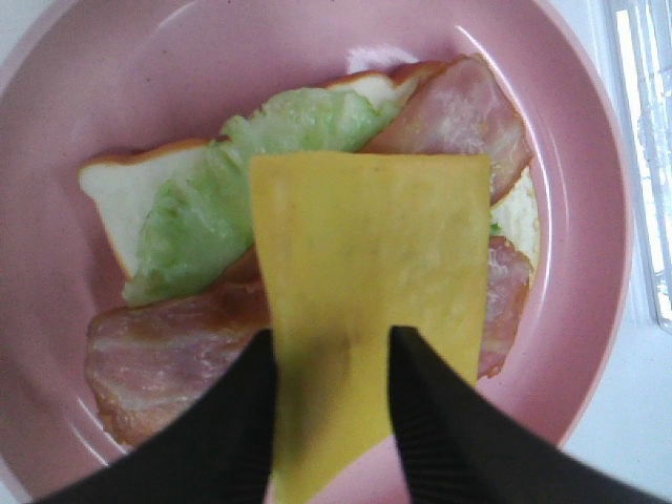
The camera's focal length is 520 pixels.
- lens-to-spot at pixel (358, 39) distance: 16.8 centimeters
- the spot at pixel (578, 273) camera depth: 19.8 centimeters
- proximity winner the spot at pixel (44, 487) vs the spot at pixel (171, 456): The spot at pixel (171, 456)
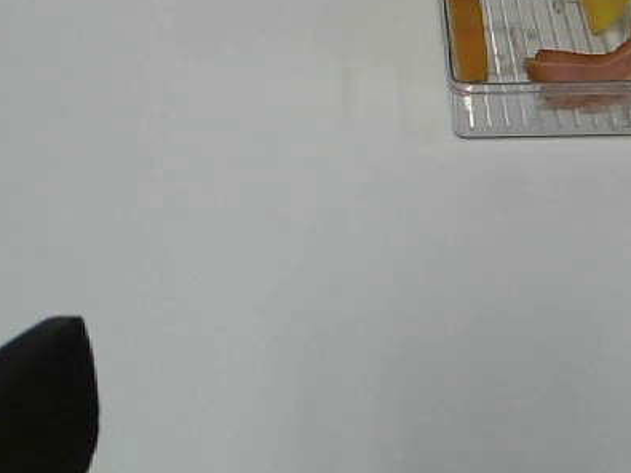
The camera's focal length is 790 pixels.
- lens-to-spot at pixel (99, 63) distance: 52.8 centimeters
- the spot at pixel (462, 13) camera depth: 44.8 centimeters
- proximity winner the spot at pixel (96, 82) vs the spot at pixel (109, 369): The spot at pixel (109, 369)
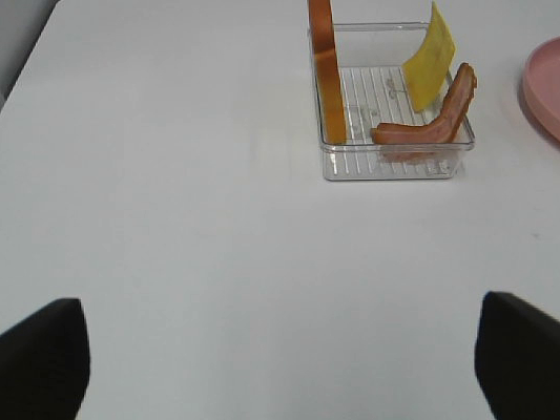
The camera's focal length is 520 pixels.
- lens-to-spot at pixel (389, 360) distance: 37.2 centimeters
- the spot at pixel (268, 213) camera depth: 45.6 centimeters
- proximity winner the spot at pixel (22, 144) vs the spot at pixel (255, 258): The spot at pixel (255, 258)
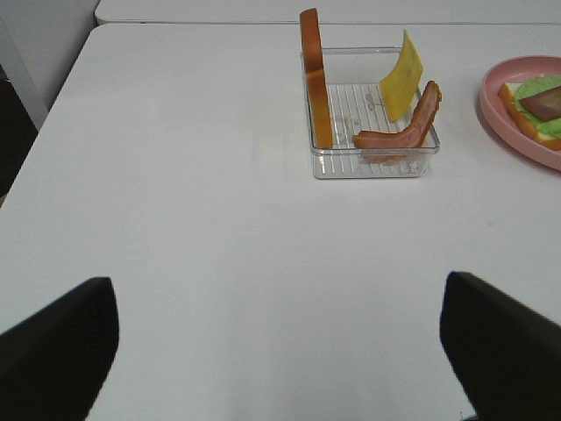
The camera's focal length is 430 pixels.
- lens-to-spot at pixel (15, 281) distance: 39.4 centimeters
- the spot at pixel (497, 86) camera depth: 57.6 centimeters
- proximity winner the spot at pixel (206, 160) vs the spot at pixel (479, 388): The spot at pixel (479, 388)
